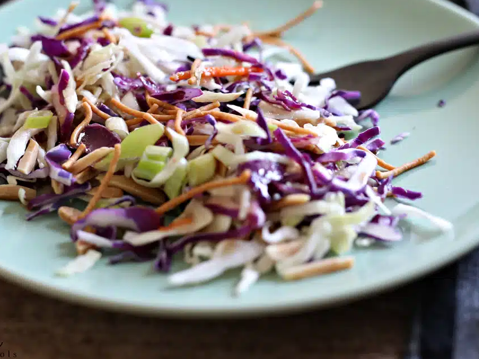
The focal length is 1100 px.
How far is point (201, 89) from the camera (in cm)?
41.5
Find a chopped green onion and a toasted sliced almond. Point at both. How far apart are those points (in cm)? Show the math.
Chopped green onion: pixel (135, 144), depth: about 37.9 cm
Toasted sliced almond: pixel (317, 267), depth: about 34.3 cm
Offset across the image: about 7.2 cm
Depth offset = 37.9 - 34.3 = 3.6 cm
Straight-line distance = sqrt(offset across the image^2 + depth offset^2) = sqrt(7.2^2 + 3.6^2) = 8.0 cm
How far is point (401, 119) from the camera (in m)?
0.438
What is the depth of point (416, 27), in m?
0.498
